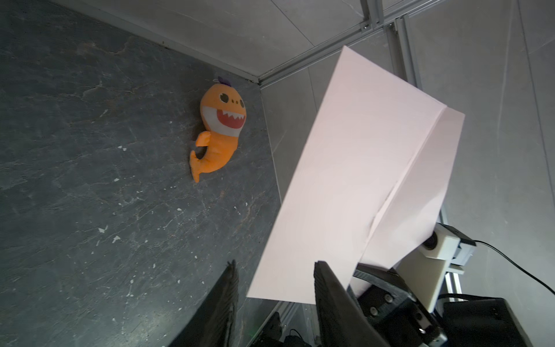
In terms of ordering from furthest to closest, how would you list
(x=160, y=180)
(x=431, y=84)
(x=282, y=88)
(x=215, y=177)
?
(x=282, y=88) → (x=431, y=84) → (x=215, y=177) → (x=160, y=180)

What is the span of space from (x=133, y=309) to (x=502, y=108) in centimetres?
87.4

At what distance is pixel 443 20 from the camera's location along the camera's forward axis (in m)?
0.509

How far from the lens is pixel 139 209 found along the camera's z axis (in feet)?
1.146

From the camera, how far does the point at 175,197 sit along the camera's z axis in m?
0.408

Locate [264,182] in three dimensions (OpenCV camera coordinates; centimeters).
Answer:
(-4.2, 5.6, 67.9)

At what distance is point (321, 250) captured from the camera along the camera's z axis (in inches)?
7.13

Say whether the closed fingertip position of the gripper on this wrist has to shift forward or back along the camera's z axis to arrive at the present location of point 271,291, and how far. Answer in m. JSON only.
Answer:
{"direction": "forward", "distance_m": 0.089}

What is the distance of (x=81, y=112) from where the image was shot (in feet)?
0.996

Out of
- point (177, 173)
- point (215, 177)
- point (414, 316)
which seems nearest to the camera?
point (414, 316)

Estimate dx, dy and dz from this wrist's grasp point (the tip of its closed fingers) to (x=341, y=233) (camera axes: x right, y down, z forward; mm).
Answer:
(59, 8, 84)

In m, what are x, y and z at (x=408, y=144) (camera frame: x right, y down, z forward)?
(0.113, -0.017, 0.167)

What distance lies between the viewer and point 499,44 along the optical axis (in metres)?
0.462

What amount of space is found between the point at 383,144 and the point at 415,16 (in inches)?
23.79

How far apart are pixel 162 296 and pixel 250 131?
1.530 ft

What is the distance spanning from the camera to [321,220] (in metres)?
0.172

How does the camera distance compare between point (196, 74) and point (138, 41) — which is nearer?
point (138, 41)

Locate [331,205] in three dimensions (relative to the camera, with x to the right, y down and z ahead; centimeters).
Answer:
(4.8, 3.3, 17.0)

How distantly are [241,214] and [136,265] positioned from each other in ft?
0.884

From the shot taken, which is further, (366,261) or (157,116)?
(157,116)

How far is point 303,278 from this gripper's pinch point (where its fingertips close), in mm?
107

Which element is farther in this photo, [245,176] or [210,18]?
[245,176]

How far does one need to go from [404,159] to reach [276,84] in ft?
2.306

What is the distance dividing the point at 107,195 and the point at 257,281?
29.6 cm

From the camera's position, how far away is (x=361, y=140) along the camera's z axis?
15.8 centimetres

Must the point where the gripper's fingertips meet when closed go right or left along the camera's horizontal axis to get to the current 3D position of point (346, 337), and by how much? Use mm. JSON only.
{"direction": "right", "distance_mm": 20}

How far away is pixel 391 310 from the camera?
0.202 meters
